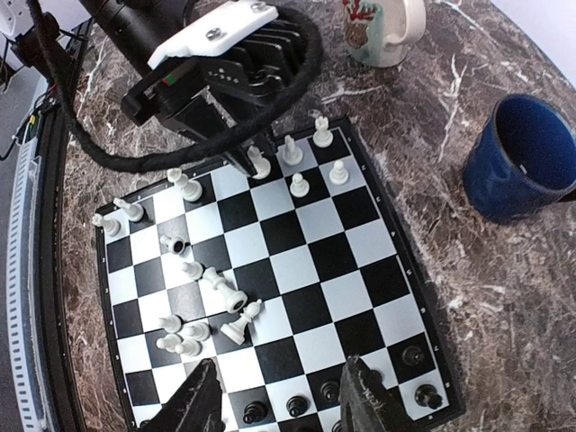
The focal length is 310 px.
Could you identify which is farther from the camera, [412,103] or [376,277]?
[412,103]

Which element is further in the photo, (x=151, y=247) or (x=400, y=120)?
(x=400, y=120)

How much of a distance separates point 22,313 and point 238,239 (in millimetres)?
309

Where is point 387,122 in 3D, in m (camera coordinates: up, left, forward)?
(0.094, -0.108, 0.288)

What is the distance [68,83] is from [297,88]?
524 millimetres

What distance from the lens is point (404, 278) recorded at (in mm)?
221

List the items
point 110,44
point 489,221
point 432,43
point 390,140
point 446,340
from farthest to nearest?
point 110,44, point 432,43, point 390,140, point 489,221, point 446,340

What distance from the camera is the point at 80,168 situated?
344mm

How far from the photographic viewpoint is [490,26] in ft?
1.051

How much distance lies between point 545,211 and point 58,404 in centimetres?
55.3

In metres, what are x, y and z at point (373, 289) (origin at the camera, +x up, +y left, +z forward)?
(-0.055, -0.071, 0.222)

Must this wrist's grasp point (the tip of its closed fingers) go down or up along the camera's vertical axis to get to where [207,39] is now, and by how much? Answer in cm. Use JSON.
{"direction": "up", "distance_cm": 12.7}

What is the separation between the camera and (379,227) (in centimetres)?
23.8

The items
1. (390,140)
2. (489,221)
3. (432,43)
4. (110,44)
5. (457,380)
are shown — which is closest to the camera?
(457,380)

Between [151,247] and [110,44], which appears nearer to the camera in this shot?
[151,247]

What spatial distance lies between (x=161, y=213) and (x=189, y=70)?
0.155 metres

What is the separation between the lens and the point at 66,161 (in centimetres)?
35.6

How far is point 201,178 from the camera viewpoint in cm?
28.1

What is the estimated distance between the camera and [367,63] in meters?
0.314

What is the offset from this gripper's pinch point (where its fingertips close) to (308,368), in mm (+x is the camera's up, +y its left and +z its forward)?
(-60, -21, 116)

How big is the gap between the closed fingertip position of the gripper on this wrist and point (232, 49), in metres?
0.121

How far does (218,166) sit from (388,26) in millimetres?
221

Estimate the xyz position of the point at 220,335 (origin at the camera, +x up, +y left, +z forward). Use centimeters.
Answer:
(-9.3, 4.6, 22.8)

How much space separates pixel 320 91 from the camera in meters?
0.316

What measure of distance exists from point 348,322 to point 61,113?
1.679 ft

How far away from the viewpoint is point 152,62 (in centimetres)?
14.8

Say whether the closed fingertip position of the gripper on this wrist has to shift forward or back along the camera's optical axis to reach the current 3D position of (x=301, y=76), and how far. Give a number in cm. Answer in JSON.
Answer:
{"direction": "forward", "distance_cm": 1.8}
